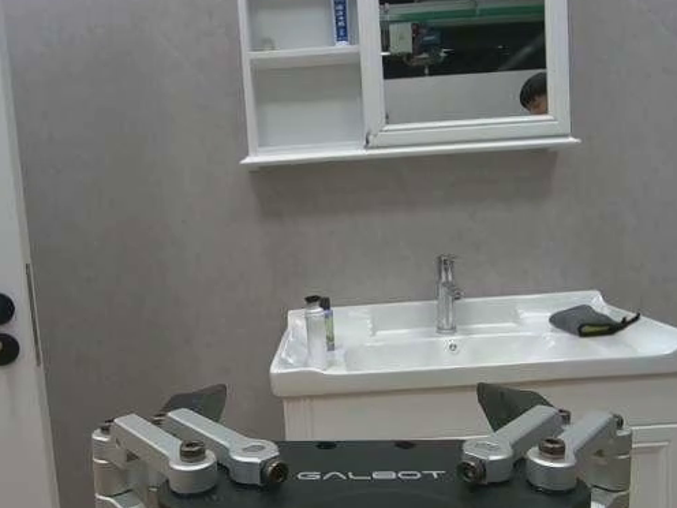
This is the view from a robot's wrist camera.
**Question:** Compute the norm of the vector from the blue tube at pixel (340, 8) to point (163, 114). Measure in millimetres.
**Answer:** approx. 503mm

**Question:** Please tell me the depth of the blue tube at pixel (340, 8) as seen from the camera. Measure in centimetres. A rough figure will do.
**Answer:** approx. 128cm

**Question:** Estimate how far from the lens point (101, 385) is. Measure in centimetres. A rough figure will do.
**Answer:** approx. 138cm

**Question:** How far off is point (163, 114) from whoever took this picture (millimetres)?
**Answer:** approx. 1332mm

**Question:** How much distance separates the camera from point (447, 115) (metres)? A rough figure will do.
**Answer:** approx. 1.27m

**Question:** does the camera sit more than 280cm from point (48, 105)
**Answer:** no

